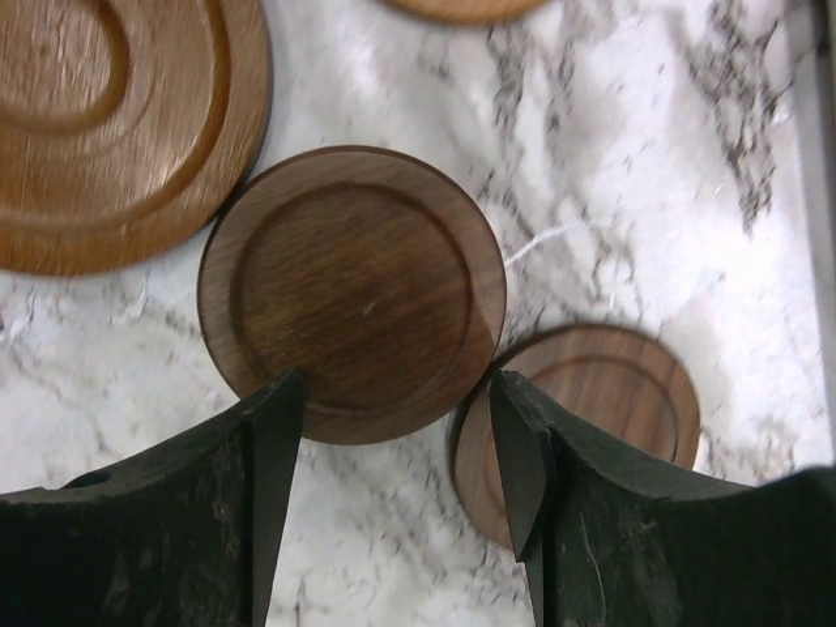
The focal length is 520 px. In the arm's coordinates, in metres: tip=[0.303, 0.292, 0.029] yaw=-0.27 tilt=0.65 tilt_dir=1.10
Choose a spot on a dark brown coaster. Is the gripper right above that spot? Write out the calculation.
Dark brown coaster: at (353, 271)
Where the gripper would land: (395, 375)
Offset right in the image: about -0.012 m
Offset up in the image: about 0.031 m
Image right, in the arm's axes = (cos(yaw), sin(yaw)) = (cos(-0.27), sin(-0.27)) = (0.964, -0.267)
Image up, in the arm's axes = (-sin(yaw), cos(yaw)) = (0.267, 0.964)
Move = offset right * image right + offset up * image up = -0.012 * (0.964, -0.267) + 0.031 * (0.267, 0.964) = (-0.003, 0.033) m
New position = tip + move = (0.303, 0.292) + (-0.003, 0.033) = (0.300, 0.325) m
Distance to move = sqrt((-0.003)^2 + 0.033^2) = 0.033 m
Lined up (within 0.02 m)? 0.033 >= 0.02, so no
